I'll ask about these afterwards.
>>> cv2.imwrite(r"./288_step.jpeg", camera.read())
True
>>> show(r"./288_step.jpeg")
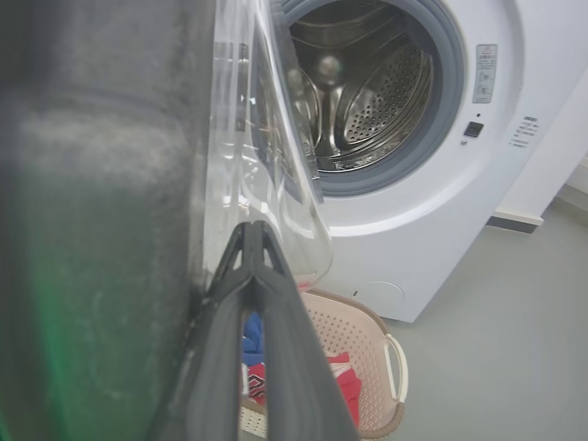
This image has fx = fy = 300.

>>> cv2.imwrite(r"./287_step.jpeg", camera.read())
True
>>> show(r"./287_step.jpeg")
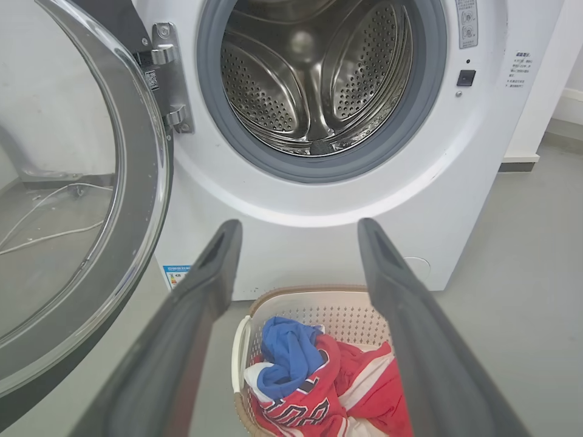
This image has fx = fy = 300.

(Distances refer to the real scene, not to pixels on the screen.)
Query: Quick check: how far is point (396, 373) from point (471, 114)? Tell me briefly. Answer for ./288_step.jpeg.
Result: Just about 429 mm.
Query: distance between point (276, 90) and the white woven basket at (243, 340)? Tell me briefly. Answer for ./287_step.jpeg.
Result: Roughly 608 mm in a straight line.
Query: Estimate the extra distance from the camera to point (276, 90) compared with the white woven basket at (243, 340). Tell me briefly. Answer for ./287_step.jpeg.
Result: Close to 309 mm.
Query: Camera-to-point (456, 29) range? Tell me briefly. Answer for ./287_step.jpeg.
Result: The camera is 372 mm from point (456, 29).
